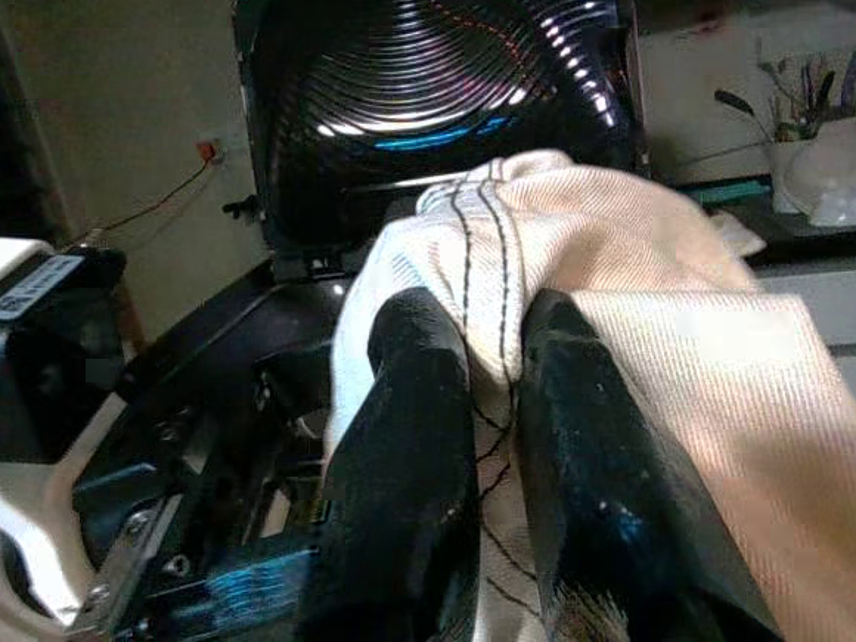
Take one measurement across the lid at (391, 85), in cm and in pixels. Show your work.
True size ≈ 42.1 cm
Endpoints: (245, 105), (634, 53)
Apparent size = sqrt((634 - 245)^2 + (105 - 53)^2) = 392 px
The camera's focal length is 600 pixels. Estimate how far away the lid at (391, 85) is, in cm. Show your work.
Depth = focal length * true size / apparent size = 600 * 42.1 / 392 = 64.4 cm
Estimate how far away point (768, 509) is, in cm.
8.7
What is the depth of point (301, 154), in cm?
67.8
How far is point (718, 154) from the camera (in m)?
1.06
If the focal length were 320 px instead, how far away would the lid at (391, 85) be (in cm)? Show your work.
Depth = focal length * true size / apparent size = 320 * 42.1 / 392 = 34.4 cm
